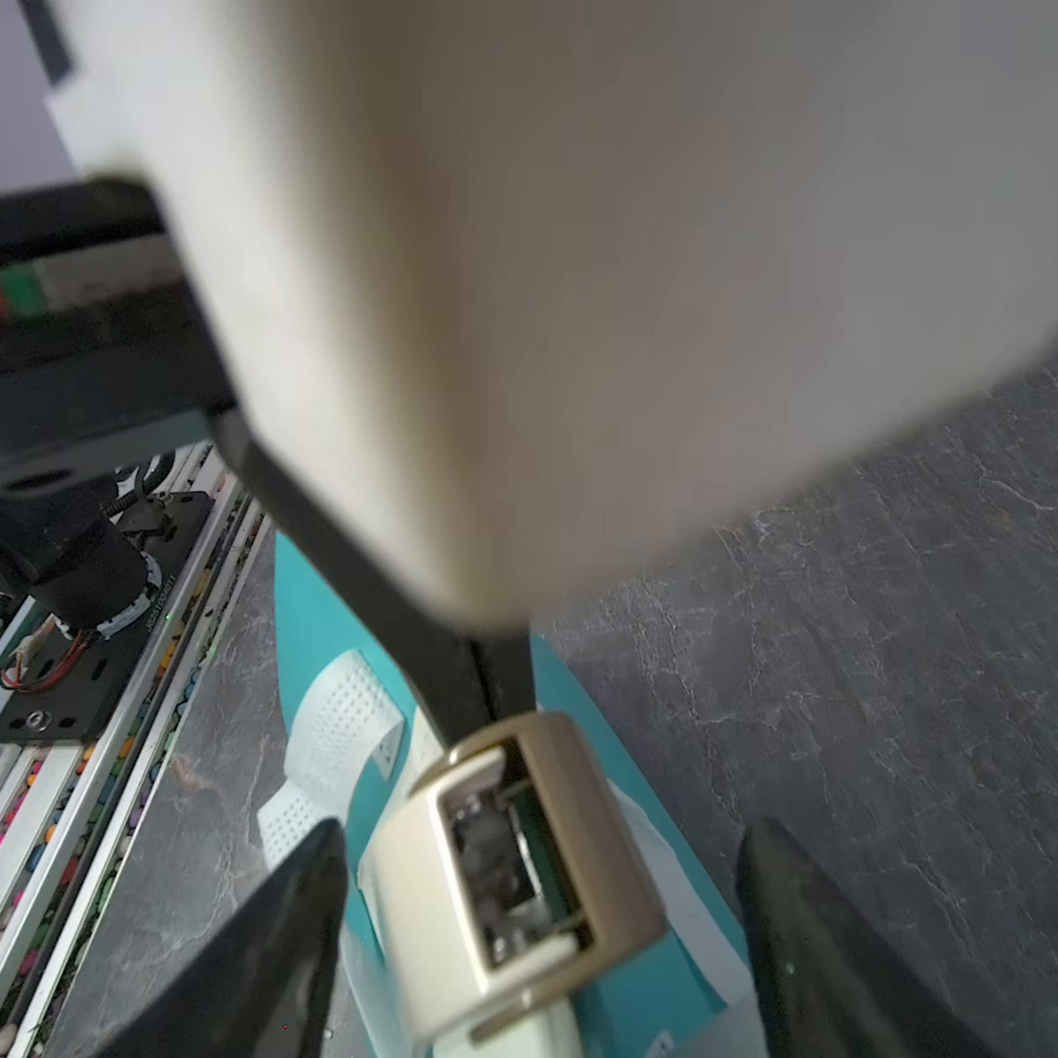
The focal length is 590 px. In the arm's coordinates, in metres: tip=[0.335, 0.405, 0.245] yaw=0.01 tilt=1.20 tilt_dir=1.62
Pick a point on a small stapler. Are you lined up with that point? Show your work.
Small stapler: at (514, 880)
Where the gripper would land if lowered vertically: (589, 1005)
Offset right in the image ≈ -0.002 m
Offset up in the image ≈ -0.008 m, after correcting for the viewing angle (in raw pixels, the point is above the landing spot)
Image right, in the arm's axes = (cos(yaw), sin(yaw)) = (cos(0.01), sin(0.01)) = (1.000, 0.010)
Image up, in the arm's axes = (-sin(yaw), cos(yaw)) = (-0.010, 1.000)
Move = offset right · image right + offset up · image up = -0.002 · (1.000, 0.010) + (-0.008) · (-0.010, 1.000) = (-0.002, -0.008) m
New position = tip + move = (0.335, 0.405) + (-0.002, -0.008) = (0.333, 0.397) m
Length of the move = √((-0.002)² + (-0.008)²) = 0.008 m
Lined up (within 0.02 m)? 0.008 < 0.02, so yes
